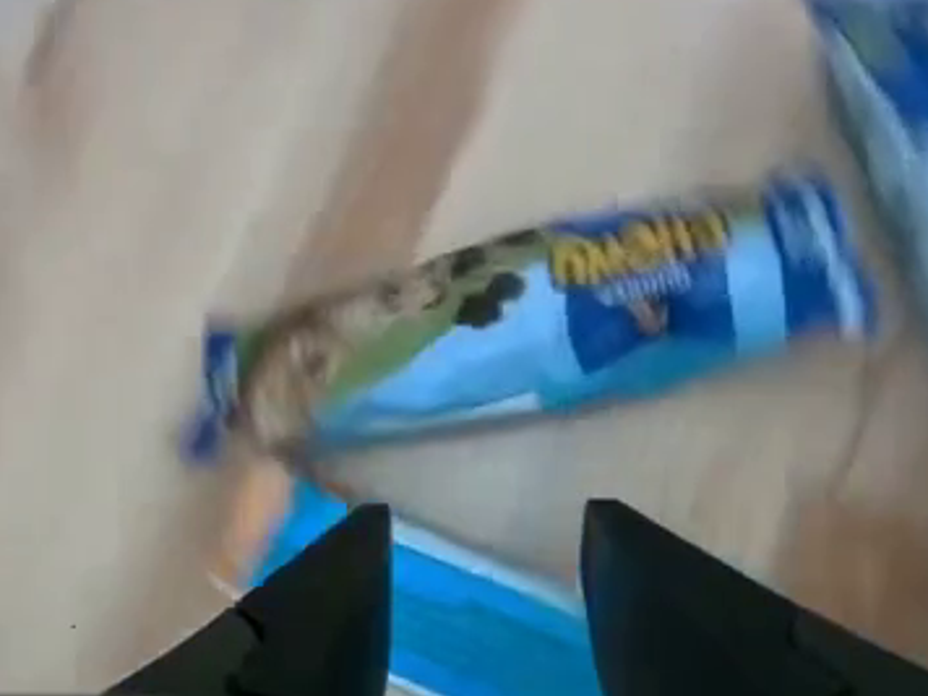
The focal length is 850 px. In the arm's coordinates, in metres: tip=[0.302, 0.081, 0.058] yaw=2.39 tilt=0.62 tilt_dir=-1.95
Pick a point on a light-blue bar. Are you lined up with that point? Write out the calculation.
Light-blue bar: pixel (475, 663)
Going straight down, the gripper lands at: (549, 558)
Error right in the image ≈ -0.011 m
Error up in the image ≈ -0.019 m
Image right, in the arm's axes = (cos(yaw), sin(yaw)) = (cos(2.39), sin(2.39)) = (-0.731, 0.683)
Image up, in the arm's axes = (-sin(yaw), cos(yaw)) = (-0.683, -0.731)
Move = error right × image right + error up × image up = -0.011 × (-0.731, 0.683) + (-0.019) × (-0.683, -0.731) = (0.021, 0.006) m
Target = tip + move = (0.302, 0.081) + (0.021, 0.006) = (0.323, 0.087) m
Distance to move = √(0.021² + 0.006²) = 0.022 m
Lined up (within 0.02 m)? 0.022 ≥ 0.02, so no
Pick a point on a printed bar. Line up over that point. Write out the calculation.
Printed bar: pixel (540, 321)
Going straight down, the gripper lands at: (549, 558)
Error right in the image ≈ 0.003 m
Error up in the image ≈ 0.041 m
Image right, in the arm's axes = (cos(yaw), sin(yaw)) = (cos(2.39), sin(2.39)) = (-0.731, 0.683)
Image up, in the arm's axes = (-sin(yaw), cos(yaw)) = (-0.683, -0.731)
Move = error right × image right + error up × image up = 0.003 × (-0.731, 0.683) + 0.041 × (-0.683, -0.731) = (-0.030, -0.028) m
Target = tip + move = (0.302, 0.081) + (-0.030, -0.028) = (0.272, 0.053) m
Distance to move = √((-0.030)² + (-0.028)²) = 0.041 m
Lined up before the move (within 0.02 m)? 0.041 ≥ 0.02, so no
